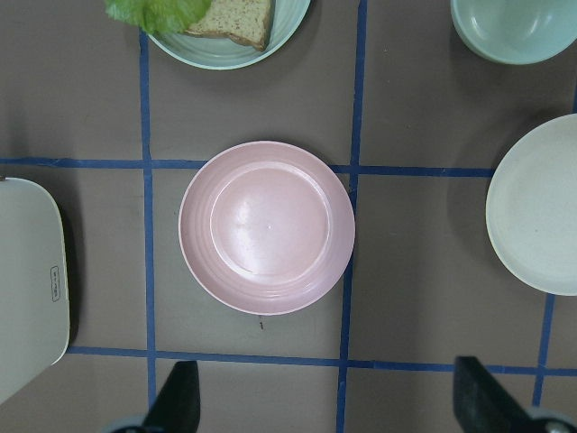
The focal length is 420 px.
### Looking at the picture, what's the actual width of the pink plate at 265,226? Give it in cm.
20.3 cm

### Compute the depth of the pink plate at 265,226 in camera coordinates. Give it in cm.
49.8 cm

